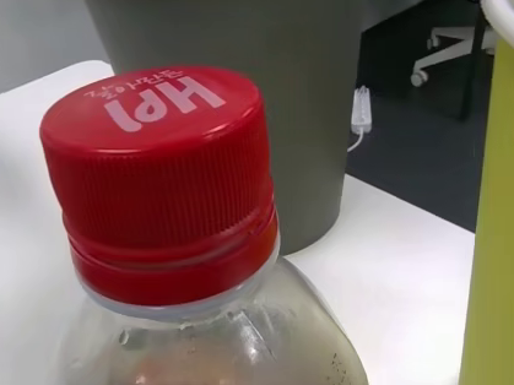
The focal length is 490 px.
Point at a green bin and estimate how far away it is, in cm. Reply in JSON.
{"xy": [492, 309], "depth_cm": 18.3}
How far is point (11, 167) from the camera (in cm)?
60.3
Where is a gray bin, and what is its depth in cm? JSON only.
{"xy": [244, 50], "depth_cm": 27.4}
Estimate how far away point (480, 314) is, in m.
0.199
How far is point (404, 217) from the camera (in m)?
0.416
